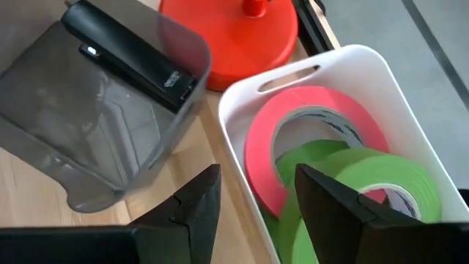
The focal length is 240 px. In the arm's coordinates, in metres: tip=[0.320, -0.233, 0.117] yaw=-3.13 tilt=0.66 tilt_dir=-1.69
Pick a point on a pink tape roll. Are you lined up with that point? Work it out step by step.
Pink tape roll: pixel (297, 99)
Where the gripper would land if lowered straight down: (243, 185)
Offset right in the picture: about 0.044 m
Offset up in the picture: about 0.070 m
Picture right, in the arm's axes = (cos(yaw), sin(yaw)) = (cos(-3.13), sin(-3.13)) = (-1.000, -0.012)
Picture up, in the arm's axes = (-sin(yaw), cos(yaw)) = (0.012, -1.000)
Move = offset right * picture right + offset up * picture up = 0.044 * (-1.000, -0.012) + 0.070 * (0.012, -1.000) = (-0.043, -0.071) m
Target = tip + move = (0.320, -0.233) + (-0.043, -0.071) = (0.277, -0.304) m
Distance to move = sqrt((-0.043)^2 + (-0.071)^2) = 0.083 m
Lined up (within 0.02 m)? 0.083 >= 0.02, so no
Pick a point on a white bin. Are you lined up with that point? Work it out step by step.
White bin: pixel (354, 72)
Where the gripper would land if lowered straight down: (243, 185)
Offset right in the picture: about 0.097 m
Offset up in the picture: about 0.098 m
Picture right, in the arm's axes = (cos(yaw), sin(yaw)) = (cos(-3.13), sin(-3.13)) = (-1.000, -0.012)
Picture up, in the arm's axes = (-sin(yaw), cos(yaw)) = (0.012, -1.000)
Move = offset right * picture right + offset up * picture up = 0.097 * (-1.000, -0.012) + 0.098 * (0.012, -1.000) = (-0.096, -0.099) m
Target = tip + move = (0.320, -0.233) + (-0.096, -0.099) = (0.224, -0.332) m
Distance to move = sqrt((-0.096)^2 + (-0.099)^2) = 0.138 m
Lined up (within 0.02 m)? 0.138 >= 0.02, so no
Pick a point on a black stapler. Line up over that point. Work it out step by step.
Black stapler: pixel (113, 47)
Where the gripper would land if lowered straight down: (243, 185)
Offset right in the picture: about -0.109 m
Offset up in the picture: about 0.108 m
Picture right, in the arm's axes = (cos(yaw), sin(yaw)) = (cos(-3.13), sin(-3.13)) = (-1.000, -0.012)
Picture up, in the arm's axes = (-sin(yaw), cos(yaw)) = (0.012, -1.000)
Move = offset right * picture right + offset up * picture up = -0.109 * (-1.000, -0.012) + 0.108 * (0.012, -1.000) = (0.110, -0.107) m
Target = tip + move = (0.320, -0.233) + (0.110, -0.107) = (0.430, -0.340) m
Distance to move = sqrt(0.110^2 + (-0.107)^2) = 0.153 m
Lined up already (within 0.02 m)? 0.153 >= 0.02, so no
